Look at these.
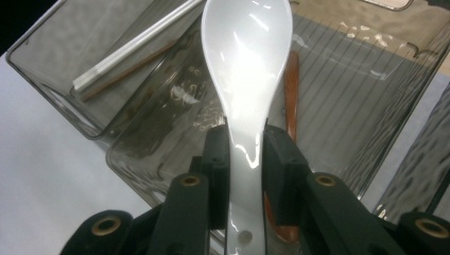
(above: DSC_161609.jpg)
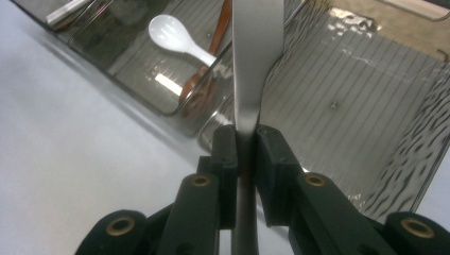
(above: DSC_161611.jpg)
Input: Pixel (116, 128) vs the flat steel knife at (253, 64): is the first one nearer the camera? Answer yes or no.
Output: no
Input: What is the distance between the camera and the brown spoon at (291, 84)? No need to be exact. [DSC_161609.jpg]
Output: 234 mm
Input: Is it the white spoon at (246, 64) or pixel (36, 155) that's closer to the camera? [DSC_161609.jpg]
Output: the white spoon at (246, 64)
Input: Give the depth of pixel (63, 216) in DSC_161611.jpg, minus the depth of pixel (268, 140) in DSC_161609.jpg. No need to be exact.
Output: 175 mm
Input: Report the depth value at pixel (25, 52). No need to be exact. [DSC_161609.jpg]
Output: 233 mm
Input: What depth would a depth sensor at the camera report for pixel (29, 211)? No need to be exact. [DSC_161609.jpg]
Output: 251 mm
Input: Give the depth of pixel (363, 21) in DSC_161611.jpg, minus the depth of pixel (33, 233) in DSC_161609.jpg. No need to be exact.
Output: 44 mm
